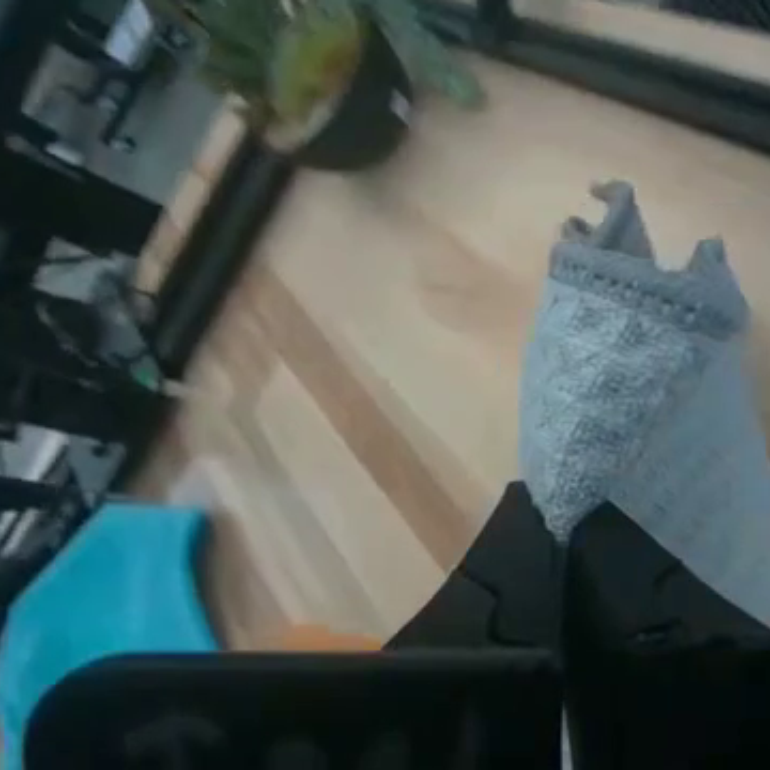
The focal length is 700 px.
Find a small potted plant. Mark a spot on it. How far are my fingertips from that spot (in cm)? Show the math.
Where the fingertips would meet: at (536, 506), depth ~ 10.9 cm
Small potted plant: at (321, 63), depth ~ 38.3 cm
Forward = object depth - fingertip depth = 38.3 - 10.9 = 27.4 cm
Right of the fingertips ~ -9.2 cm
Down from the fingertips ~ -19.9 cm
Straight-line distance = sqrt(forward**2 + right**2 + down**2) = sqrt(27.4**2 + (-9.2)**2 + (-19.9)**2) = 35.1 cm
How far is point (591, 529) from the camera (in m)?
0.086
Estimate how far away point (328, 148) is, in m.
0.411
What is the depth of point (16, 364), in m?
0.472
